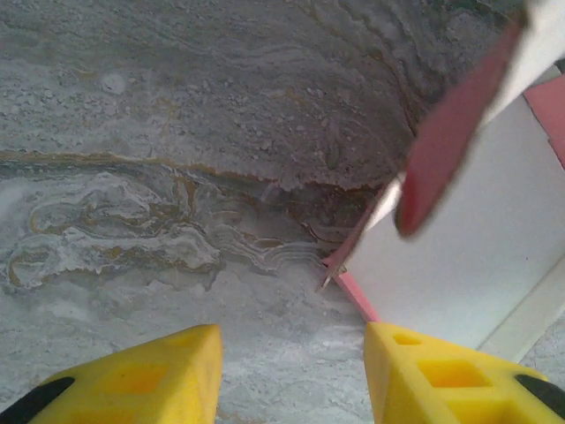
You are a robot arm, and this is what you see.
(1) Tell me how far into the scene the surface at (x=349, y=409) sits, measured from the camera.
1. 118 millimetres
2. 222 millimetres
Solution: 2
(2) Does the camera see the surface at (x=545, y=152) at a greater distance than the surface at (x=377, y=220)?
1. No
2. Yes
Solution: 2
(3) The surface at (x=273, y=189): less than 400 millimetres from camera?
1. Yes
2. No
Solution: 1
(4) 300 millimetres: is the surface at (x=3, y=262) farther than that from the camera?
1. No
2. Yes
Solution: 1
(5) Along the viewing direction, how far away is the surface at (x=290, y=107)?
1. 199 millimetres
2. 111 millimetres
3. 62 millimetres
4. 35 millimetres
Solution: 1
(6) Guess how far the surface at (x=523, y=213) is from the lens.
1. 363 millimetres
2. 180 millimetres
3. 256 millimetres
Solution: 3
